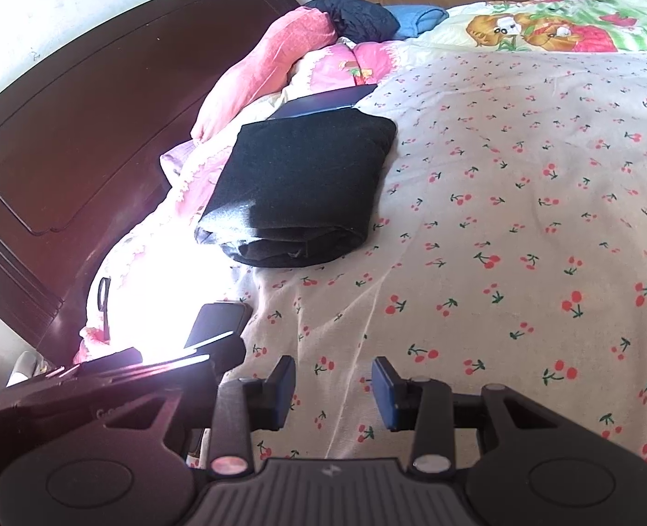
Query: How far would I have to move to get from the point at 289,207 to the point at 589,469 in a straight line, in inches? No need to be exact. Don't use digits.
Result: thirteen inches
Query: How far does the point at 101,135 sit from the point at 412,271, in inches? No need to be exact. Don't use digits.
Result: thirty-five inches
Query: Out of the point at 217,138 and the point at 412,271, which one is the farther away?
Result: the point at 217,138
Query: What is the depth value of the point at 185,309, in inches? No need to be exact. Don't use digits.
Result: sixteen inches
